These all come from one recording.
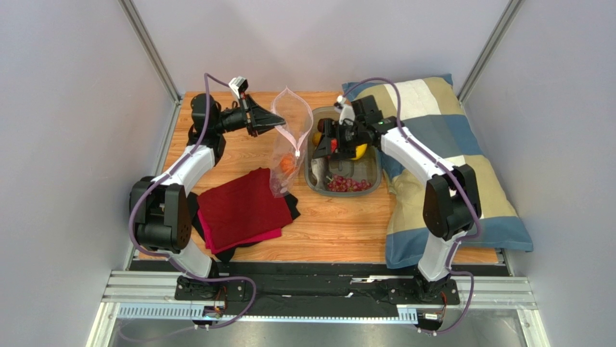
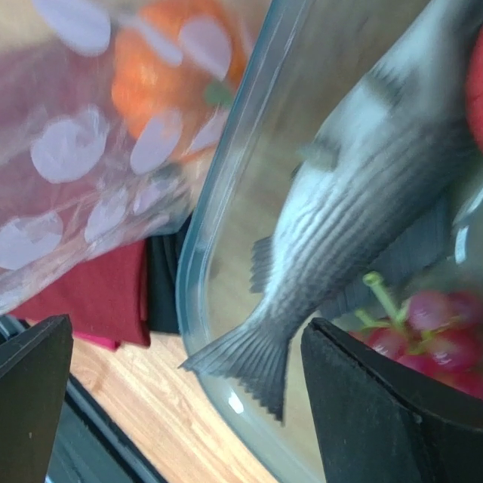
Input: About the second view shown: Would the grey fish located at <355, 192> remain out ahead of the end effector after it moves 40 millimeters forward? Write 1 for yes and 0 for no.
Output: 1
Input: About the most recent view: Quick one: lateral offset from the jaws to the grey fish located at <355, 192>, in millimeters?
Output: right 74 millimeters
